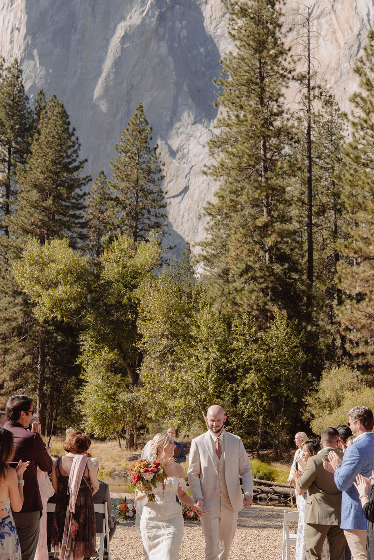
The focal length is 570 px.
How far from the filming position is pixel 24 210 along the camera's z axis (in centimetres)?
3094

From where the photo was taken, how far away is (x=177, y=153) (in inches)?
2859

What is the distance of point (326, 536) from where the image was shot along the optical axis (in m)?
5.86

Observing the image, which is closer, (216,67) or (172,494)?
(172,494)

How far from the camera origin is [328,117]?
114 ft

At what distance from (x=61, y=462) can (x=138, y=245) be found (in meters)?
25.7

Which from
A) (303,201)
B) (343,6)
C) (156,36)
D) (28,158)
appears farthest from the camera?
(156,36)

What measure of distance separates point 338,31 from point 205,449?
69395mm

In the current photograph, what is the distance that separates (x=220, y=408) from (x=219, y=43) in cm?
7919

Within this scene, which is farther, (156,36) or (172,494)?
(156,36)

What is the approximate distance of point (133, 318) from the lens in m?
28.7

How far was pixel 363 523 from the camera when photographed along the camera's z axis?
5021 millimetres

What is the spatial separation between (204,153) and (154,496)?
67256 millimetres

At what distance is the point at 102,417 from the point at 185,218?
4493cm

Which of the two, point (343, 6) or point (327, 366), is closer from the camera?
point (327, 366)

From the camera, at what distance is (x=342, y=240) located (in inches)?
1047

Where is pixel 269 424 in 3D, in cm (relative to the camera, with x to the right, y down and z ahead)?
(334, 584, 2294)

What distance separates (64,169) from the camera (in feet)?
107

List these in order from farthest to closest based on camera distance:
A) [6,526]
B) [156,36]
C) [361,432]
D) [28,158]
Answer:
1. [156,36]
2. [28,158]
3. [361,432]
4. [6,526]

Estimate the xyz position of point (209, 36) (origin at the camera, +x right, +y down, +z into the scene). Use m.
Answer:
(2.93, -32.35, 78.56)

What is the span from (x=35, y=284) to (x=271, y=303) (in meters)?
12.1

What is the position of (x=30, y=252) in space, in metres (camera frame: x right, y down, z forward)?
(-7.92, -1.36, 29.11)

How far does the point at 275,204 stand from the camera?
25.4 meters
